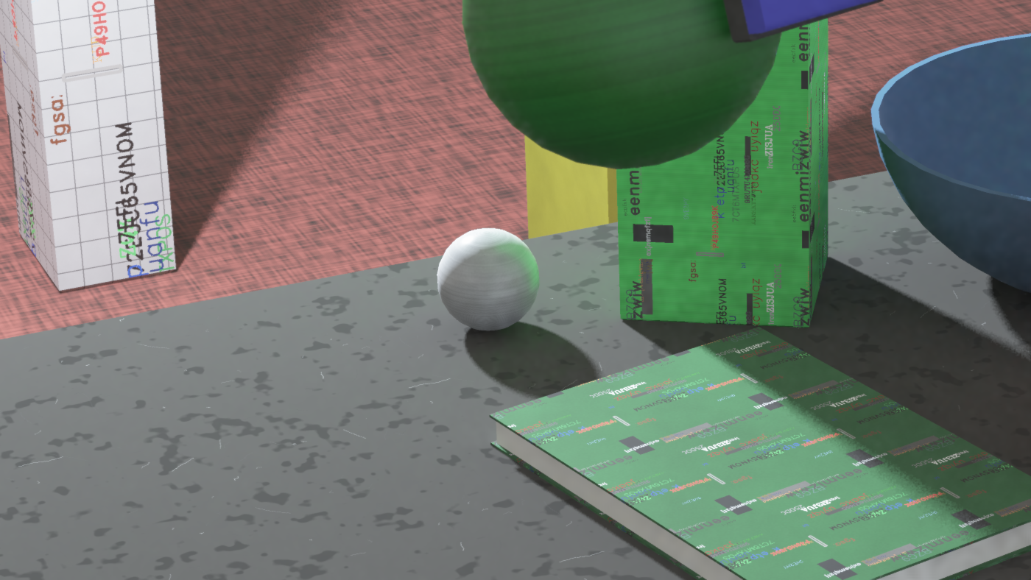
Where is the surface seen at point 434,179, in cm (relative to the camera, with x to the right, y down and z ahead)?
(-7.5, -10.4, 339.3)

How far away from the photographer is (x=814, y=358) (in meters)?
1.354

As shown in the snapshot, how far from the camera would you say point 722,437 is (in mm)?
1297

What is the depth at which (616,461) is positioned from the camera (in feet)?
4.207

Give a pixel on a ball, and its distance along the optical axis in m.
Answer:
[488,279], 1.392 m

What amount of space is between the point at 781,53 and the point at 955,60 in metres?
0.156

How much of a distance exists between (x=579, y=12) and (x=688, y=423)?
663 millimetres

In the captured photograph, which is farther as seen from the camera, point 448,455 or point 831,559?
point 448,455

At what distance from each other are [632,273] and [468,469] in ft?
0.457

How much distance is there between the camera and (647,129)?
66.5 cm

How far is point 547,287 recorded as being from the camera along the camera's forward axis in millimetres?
1451

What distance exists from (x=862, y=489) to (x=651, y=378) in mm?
117

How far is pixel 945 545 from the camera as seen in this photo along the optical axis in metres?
1.217

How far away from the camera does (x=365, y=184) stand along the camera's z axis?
3.388 m

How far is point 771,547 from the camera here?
1.220 metres

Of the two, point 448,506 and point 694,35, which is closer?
point 694,35

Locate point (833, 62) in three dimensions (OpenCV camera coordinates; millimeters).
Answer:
(318, -228, 3634)

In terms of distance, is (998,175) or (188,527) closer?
(188,527)
